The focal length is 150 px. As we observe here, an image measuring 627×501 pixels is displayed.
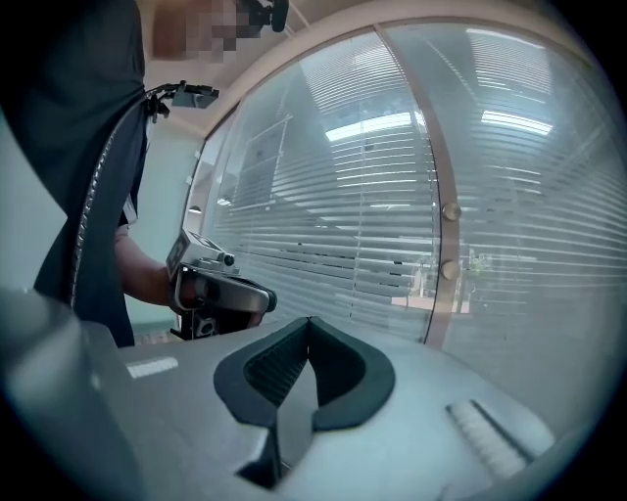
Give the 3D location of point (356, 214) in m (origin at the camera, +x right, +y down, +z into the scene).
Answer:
(0.102, -0.077, 0.338)

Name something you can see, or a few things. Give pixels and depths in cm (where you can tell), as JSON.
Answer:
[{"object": "knobs", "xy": [452, 212]}, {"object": "blinds", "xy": [372, 245], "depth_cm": 30.8}]

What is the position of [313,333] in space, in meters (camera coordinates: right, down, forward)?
(0.001, 0.062, 0.097)

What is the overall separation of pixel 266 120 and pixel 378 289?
89.9 centimetres

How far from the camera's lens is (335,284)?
1.130ft

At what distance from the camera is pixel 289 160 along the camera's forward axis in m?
0.476

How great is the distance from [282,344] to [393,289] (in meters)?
0.266

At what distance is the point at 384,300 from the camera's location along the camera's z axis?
0.278m

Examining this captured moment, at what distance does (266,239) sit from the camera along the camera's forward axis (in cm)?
49.0

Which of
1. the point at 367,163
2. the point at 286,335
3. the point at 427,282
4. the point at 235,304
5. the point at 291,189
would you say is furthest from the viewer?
the point at 291,189

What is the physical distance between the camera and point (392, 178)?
0.961 feet

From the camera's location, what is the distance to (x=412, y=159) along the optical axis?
262mm

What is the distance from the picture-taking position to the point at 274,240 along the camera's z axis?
469mm

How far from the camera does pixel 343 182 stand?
14.30 inches

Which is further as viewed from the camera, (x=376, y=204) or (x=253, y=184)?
(x=253, y=184)

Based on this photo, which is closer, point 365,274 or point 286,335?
point 286,335

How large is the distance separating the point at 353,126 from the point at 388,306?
0.487 metres

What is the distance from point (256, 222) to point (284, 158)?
10.39 inches
